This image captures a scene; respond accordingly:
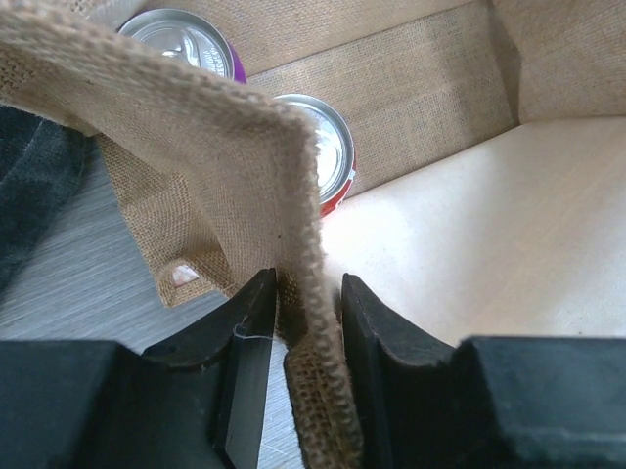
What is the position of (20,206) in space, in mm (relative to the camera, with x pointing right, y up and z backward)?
(-165, 17, -213)

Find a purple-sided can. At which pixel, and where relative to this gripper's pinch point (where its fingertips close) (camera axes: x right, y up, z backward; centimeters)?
(191, 39), offset (-5.3, 10.6, -2.2)

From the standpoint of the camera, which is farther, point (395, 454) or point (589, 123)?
point (589, 123)

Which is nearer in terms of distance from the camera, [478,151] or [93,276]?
[93,276]

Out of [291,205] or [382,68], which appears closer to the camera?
[291,205]

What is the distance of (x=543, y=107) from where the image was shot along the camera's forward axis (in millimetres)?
280

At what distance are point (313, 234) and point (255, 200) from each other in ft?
0.136

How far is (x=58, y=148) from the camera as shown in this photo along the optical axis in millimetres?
211

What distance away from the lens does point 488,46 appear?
0.318 metres

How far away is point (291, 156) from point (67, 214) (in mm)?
232

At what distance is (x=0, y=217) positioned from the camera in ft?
0.689

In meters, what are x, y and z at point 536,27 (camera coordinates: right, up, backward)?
(0.151, 0.141, -0.256)

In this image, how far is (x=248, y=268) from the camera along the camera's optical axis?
7.18 inches

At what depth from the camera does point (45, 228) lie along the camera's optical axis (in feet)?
0.775

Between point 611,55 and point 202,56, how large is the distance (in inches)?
8.85

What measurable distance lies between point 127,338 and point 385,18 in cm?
30.0

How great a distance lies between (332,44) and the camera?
0.289 metres

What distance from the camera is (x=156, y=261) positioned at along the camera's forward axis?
10.63 inches
